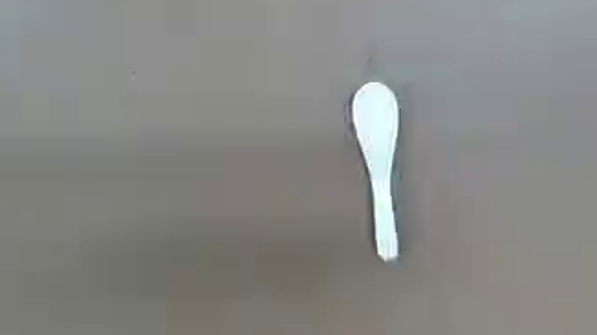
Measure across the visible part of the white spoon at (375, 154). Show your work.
Actual span ≈ 12.0 cm
Endpoints: (375, 83), (375, 227)
Span in the image = 227 - 83 = 144 px
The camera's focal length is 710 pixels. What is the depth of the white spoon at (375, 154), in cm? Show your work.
Depth = focal length * actual span / span in the image = 710 * 12.0 / 144 = 59.2 cm
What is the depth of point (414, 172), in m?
0.58
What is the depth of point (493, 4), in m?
0.57
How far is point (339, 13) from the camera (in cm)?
57.2
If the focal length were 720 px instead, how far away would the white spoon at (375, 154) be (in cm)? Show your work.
Depth = focal length * actual span / span in the image = 720 * 12.0 / 144 = 60.0 cm
